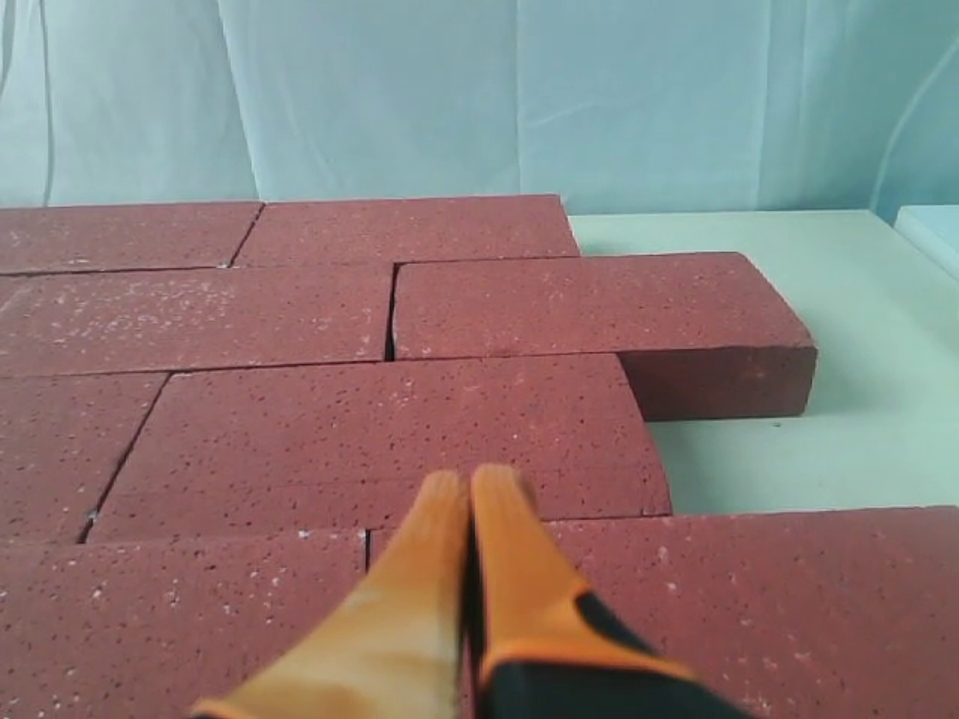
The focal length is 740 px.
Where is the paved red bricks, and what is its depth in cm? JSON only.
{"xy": [388, 429], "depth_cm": 34.9}
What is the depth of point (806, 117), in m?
0.646
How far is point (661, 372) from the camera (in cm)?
41.0
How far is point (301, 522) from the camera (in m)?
0.301
